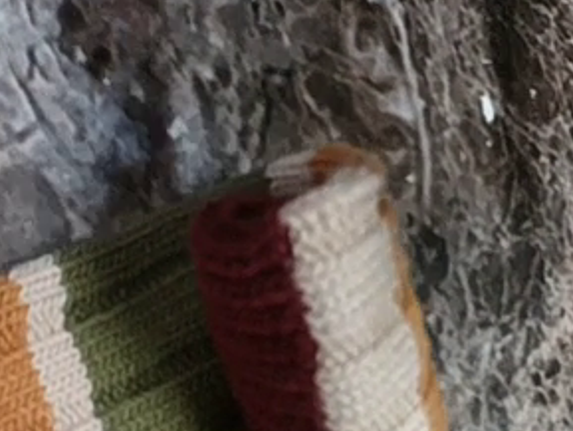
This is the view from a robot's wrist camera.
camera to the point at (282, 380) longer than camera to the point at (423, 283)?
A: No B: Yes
A
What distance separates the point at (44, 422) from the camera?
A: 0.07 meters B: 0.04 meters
A
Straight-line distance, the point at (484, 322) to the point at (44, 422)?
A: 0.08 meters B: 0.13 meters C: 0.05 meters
A
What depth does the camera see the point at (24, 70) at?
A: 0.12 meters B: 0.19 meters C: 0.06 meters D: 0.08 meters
D
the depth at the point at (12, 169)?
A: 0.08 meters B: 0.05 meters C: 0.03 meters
A
